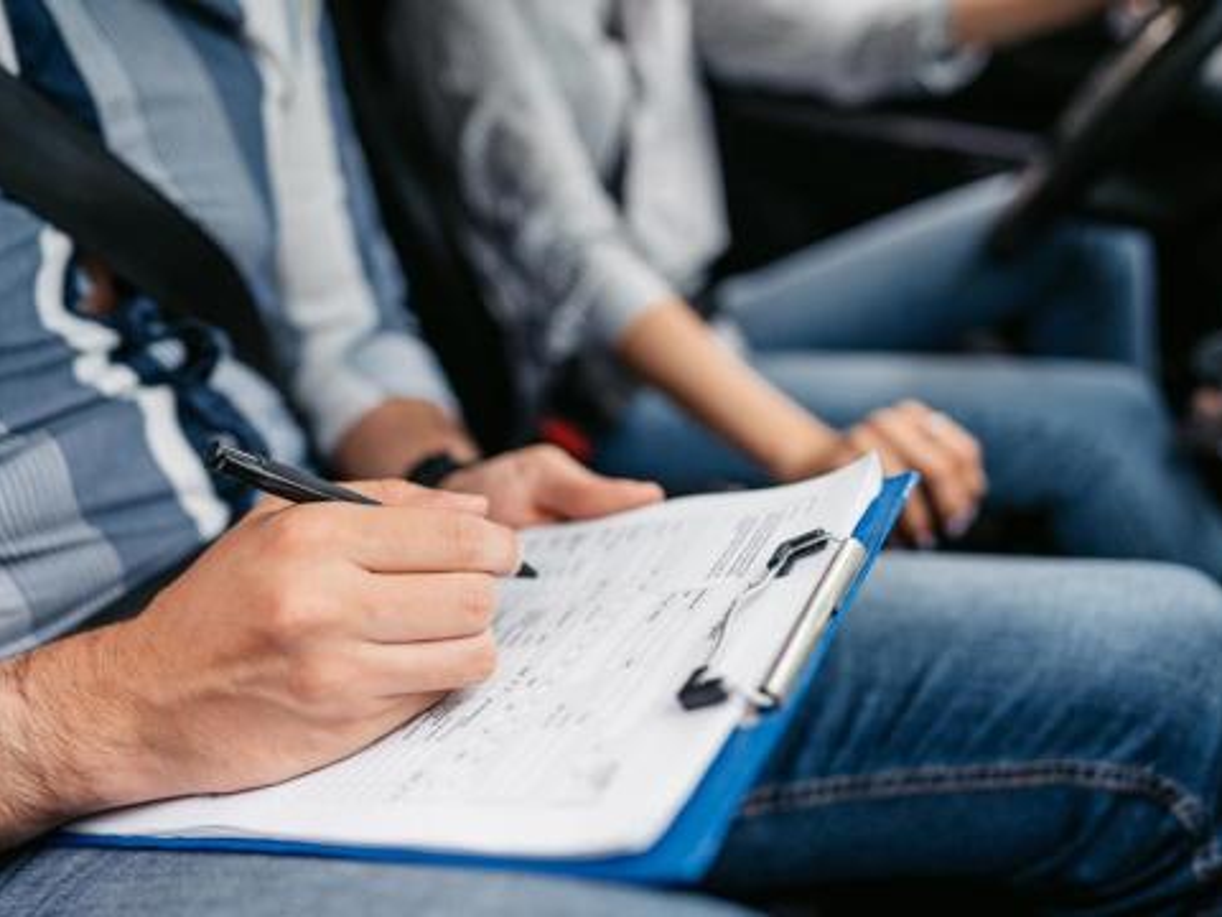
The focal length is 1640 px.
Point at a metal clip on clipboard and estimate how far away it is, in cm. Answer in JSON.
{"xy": [798, 632], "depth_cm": 57.6}
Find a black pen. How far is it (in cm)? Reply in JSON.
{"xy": [294, 482], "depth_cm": 64.7}
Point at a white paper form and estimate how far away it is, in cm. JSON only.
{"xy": [568, 694], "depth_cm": 62.4}
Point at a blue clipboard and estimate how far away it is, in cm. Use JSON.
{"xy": [688, 826], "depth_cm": 53.7}
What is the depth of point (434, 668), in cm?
61.9
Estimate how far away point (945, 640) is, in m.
0.85
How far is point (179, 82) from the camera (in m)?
0.86
